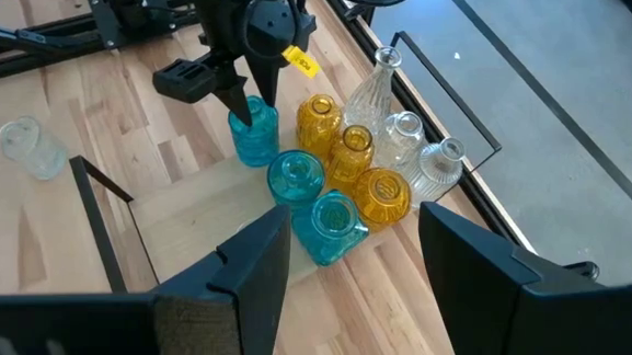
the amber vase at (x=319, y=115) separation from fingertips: 34.8cm
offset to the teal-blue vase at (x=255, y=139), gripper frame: 9.2cm left, 7.6cm down, 31.9cm forward
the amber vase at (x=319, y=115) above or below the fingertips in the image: above
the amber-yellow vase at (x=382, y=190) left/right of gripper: right
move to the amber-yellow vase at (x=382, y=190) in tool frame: 5.8cm right, 12.3cm down, 27.4cm forward
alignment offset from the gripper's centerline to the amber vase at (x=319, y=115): 1.5cm left, 5.2cm down
